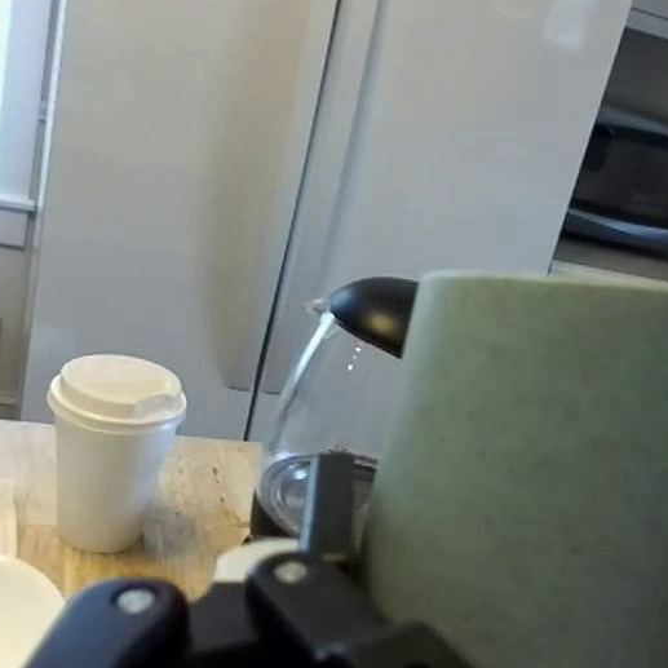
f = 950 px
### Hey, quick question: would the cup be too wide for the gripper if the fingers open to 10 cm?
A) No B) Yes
A) No

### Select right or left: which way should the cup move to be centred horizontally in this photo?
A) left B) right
B) right

